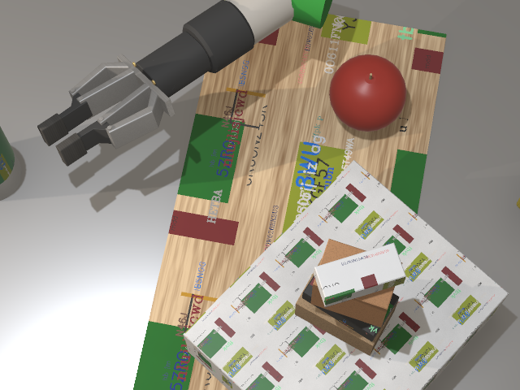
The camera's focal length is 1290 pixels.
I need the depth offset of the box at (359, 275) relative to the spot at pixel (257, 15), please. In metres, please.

approximately -0.18 meters

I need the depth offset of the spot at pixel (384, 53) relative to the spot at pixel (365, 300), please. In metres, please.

approximately 0.30 meters

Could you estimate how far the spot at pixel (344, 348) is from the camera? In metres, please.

approximately 1.19 meters

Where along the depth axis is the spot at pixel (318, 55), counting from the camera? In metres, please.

approximately 1.37 meters

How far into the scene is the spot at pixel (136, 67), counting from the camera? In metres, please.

approximately 1.22 meters

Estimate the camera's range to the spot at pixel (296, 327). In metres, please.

approximately 1.20 meters

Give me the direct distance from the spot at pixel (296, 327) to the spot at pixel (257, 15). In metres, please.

approximately 0.30 meters

